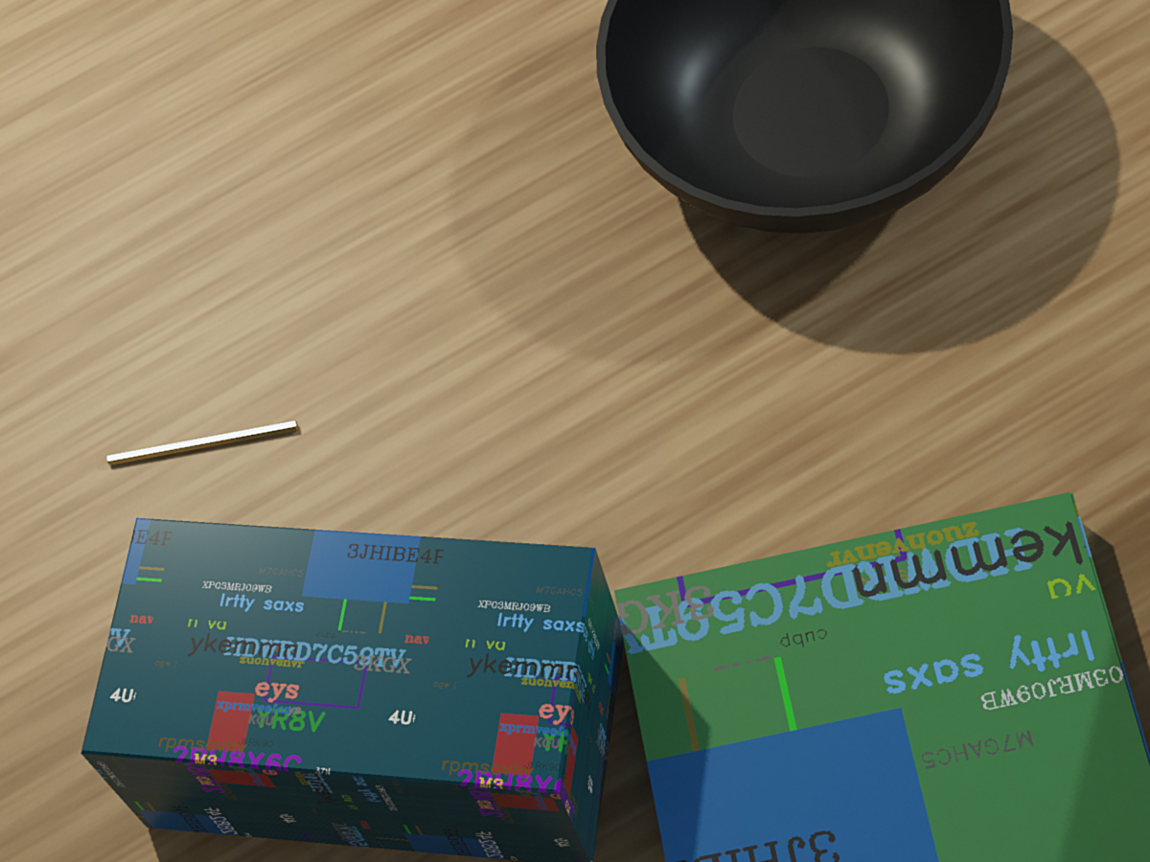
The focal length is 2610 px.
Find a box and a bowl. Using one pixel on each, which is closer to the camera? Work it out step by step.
Box: at (360, 690), depth ≈ 72.7 cm
Bowl: at (801, 101), depth ≈ 87.0 cm
Comparison: 72.7 < 87.0
Closer: box
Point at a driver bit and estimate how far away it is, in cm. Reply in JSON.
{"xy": [202, 442], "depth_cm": 84.4}
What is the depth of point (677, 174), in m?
0.85
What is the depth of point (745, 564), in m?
0.78
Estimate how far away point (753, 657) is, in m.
0.77
